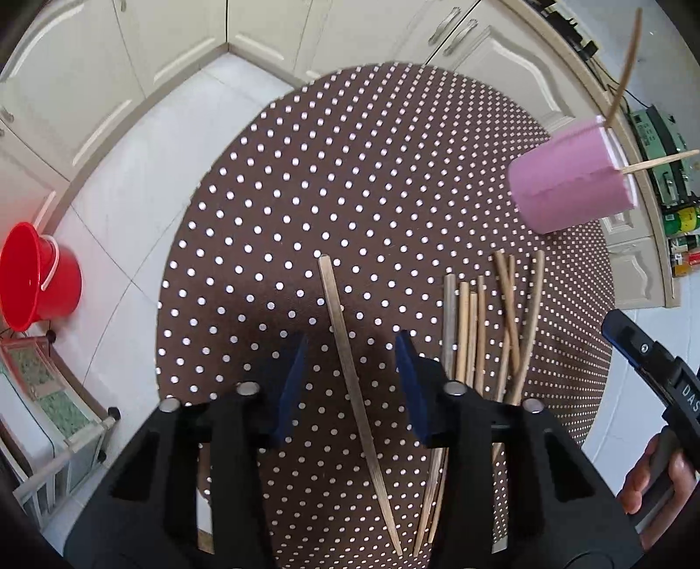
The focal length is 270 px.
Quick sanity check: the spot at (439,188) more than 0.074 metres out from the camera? yes
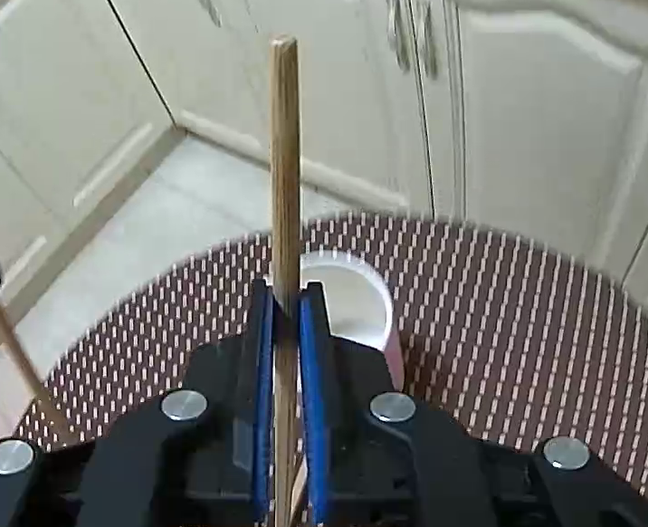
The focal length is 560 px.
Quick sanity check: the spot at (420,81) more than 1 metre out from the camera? no
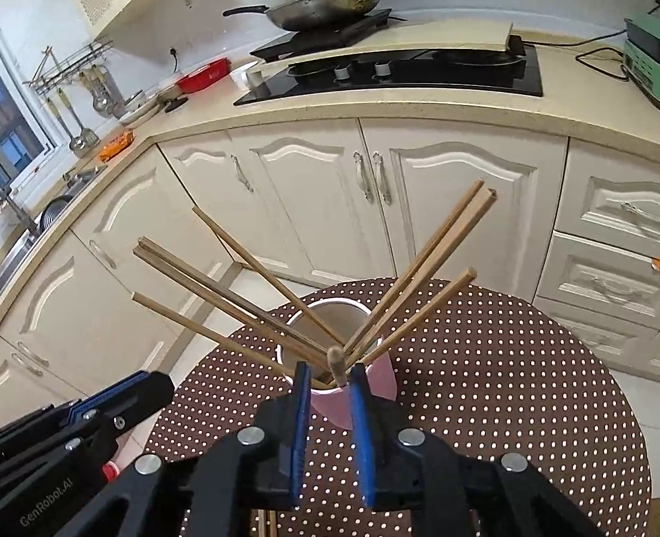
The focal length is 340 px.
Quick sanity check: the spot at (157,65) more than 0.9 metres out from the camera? yes
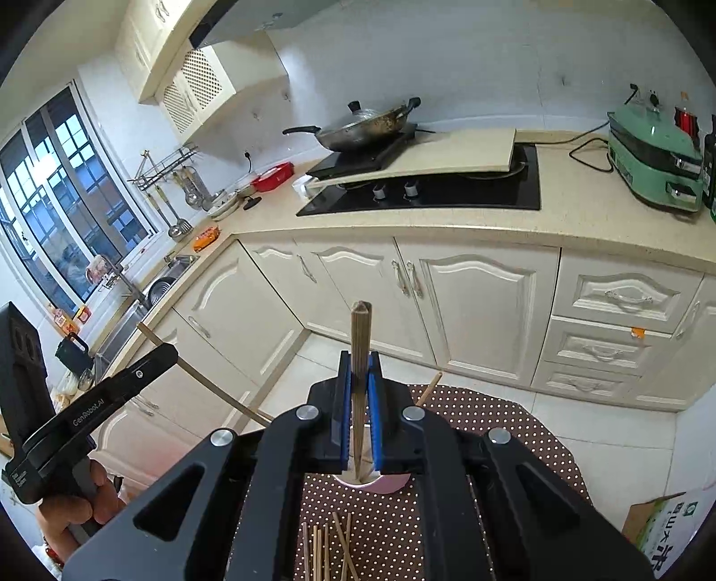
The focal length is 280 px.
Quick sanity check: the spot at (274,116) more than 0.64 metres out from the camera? yes
